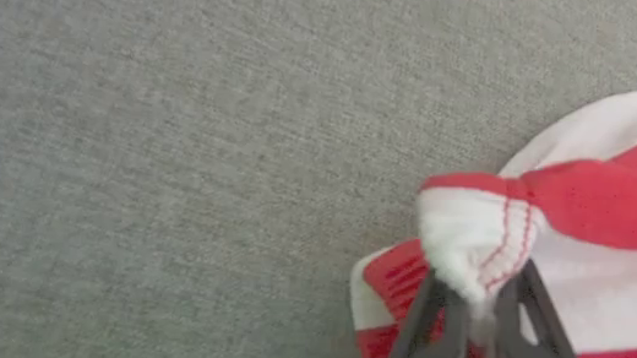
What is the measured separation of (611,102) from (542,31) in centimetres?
3.2

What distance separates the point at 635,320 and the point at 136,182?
108 mm

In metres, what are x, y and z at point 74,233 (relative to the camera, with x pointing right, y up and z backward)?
(-0.044, -0.010, -0.123)

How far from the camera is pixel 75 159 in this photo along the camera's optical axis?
0.421 feet

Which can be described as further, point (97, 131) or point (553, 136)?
point (553, 136)

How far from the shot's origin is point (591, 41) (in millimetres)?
196

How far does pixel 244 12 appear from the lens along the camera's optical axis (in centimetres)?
15.2

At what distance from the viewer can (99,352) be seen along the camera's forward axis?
116 mm

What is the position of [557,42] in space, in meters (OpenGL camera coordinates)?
(0.078, 0.046, -0.188)

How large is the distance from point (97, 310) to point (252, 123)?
50mm

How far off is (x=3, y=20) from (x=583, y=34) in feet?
0.534

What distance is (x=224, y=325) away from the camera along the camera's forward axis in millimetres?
124

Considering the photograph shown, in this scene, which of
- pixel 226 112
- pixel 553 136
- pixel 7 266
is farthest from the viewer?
pixel 553 136

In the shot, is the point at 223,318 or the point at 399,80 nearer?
the point at 223,318

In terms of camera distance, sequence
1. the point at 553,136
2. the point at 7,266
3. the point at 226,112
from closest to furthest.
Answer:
the point at 7,266 → the point at 226,112 → the point at 553,136

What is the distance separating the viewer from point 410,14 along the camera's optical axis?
0.170 metres

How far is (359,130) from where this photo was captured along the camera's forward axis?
149mm

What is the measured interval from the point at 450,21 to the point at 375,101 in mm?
40

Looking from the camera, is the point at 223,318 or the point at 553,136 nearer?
the point at 223,318

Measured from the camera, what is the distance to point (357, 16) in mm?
163

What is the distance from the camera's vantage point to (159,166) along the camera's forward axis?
132 mm

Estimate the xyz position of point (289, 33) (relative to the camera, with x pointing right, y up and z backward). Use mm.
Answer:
(-6, 35, -154)
